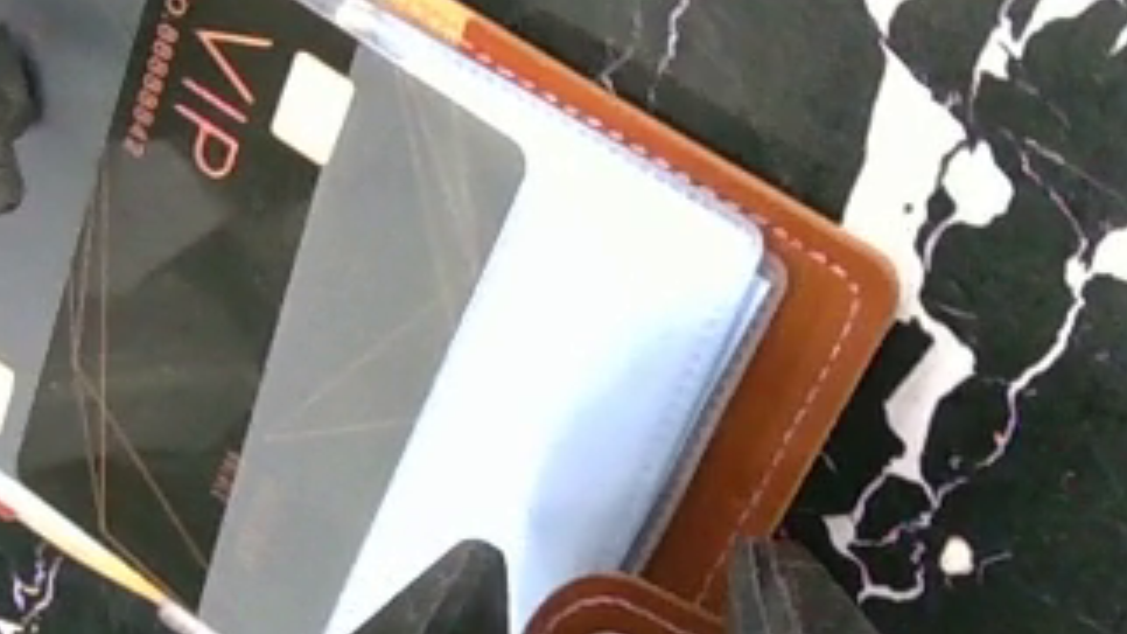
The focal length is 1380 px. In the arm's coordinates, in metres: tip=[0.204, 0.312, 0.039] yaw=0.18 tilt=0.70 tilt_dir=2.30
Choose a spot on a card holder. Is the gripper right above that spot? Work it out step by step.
Card holder: at (642, 621)
Spot straight below the gripper: (649, 533)
Gap right in the picture ≈ 0.002 m
Gap up in the picture ≈ -0.007 m
Picture right, in the arm's axes = (cos(yaw), sin(yaw)) = (cos(0.18), sin(0.18)) = (0.984, 0.179)
Picture up, in the arm's axes = (-sin(yaw), cos(yaw)) = (-0.179, 0.984)
Move = gap right * picture right + gap up * picture up = 0.002 * (0.984, 0.179) + (-0.007) * (-0.179, 0.984) = (0.003, -0.007) m
Goal = tip + move = (0.204, 0.312) + (0.003, -0.007) = (0.207, 0.305) m
Length of the move = sqrt(0.003^2 + (-0.007)^2) = 0.008 m
Lined up (within 0.02 m)? 0.008 < 0.02, so yes
